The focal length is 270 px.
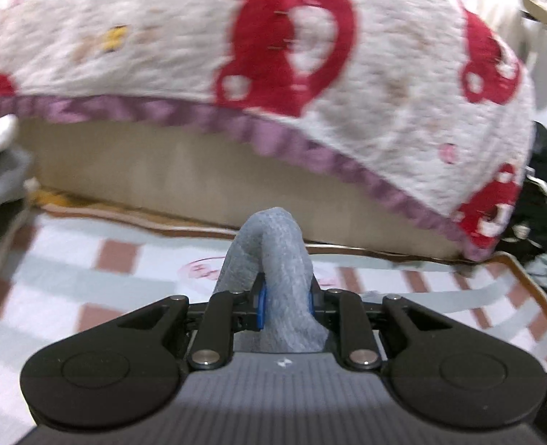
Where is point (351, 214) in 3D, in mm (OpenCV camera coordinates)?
(150, -16, 503)

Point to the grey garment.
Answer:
(275, 252)

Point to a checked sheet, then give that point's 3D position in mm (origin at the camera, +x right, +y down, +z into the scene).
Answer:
[81, 281], at (-299, 89, 334)

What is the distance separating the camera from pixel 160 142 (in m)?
0.386

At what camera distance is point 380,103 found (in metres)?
0.365

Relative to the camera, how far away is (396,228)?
53.6 centimetres

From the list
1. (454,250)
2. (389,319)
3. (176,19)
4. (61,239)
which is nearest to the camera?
(389,319)

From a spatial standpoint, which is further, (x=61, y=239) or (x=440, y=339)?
(x=61, y=239)

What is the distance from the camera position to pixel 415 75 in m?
0.336

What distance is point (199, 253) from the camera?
0.466 metres

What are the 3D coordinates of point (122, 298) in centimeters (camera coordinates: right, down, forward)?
(-22.5, 11.2, 34.5)

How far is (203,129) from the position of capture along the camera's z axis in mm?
370

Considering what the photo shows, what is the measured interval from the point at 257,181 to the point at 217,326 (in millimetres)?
382

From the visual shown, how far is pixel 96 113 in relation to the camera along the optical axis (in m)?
0.321

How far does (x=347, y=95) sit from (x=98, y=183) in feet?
1.454

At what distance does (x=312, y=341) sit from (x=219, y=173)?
0.371 metres

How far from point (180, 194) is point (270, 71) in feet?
0.832

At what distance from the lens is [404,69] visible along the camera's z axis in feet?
1.088

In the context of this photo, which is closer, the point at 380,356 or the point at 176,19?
the point at 380,356
